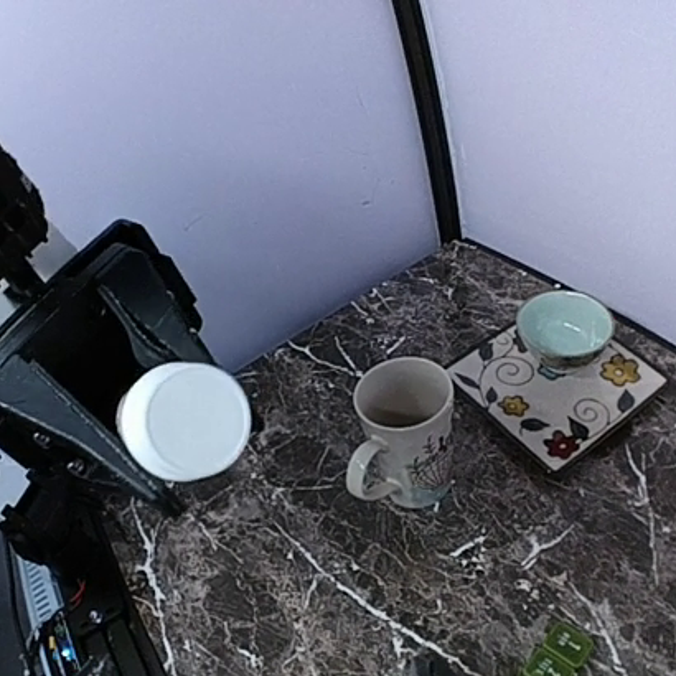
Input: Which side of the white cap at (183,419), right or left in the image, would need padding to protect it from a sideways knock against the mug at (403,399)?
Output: right
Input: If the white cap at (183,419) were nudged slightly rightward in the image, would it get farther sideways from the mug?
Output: no
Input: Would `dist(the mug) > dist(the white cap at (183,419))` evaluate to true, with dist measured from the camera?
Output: yes
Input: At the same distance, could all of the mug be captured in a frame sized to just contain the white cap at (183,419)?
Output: no
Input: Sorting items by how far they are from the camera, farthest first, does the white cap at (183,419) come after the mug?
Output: yes
